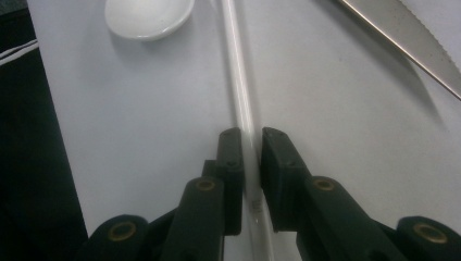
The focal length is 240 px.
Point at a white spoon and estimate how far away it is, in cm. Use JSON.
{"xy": [142, 20], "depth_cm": 10.8}
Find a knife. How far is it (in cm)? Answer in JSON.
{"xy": [386, 13], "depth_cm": 11.0}
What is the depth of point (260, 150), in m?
0.10
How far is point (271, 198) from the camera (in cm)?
7.8
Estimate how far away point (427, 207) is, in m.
0.11
